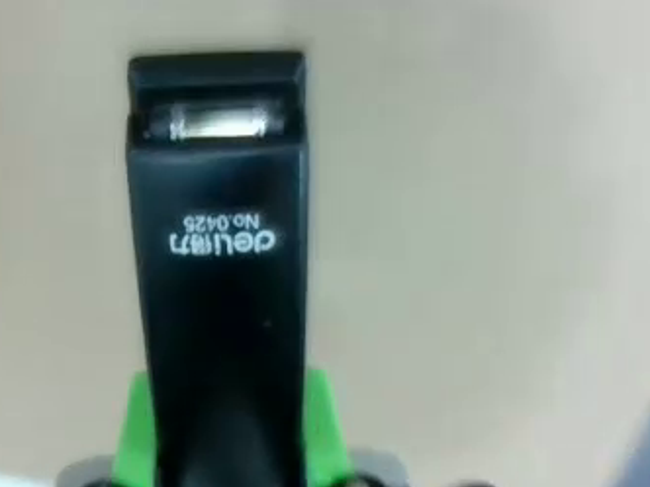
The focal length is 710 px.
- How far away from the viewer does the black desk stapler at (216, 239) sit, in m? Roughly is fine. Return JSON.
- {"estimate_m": 0.11}
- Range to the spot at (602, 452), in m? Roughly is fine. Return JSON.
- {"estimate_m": 0.46}
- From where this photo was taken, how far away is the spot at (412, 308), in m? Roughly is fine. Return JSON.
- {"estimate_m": 0.39}
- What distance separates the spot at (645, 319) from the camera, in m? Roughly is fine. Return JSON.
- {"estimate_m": 0.42}
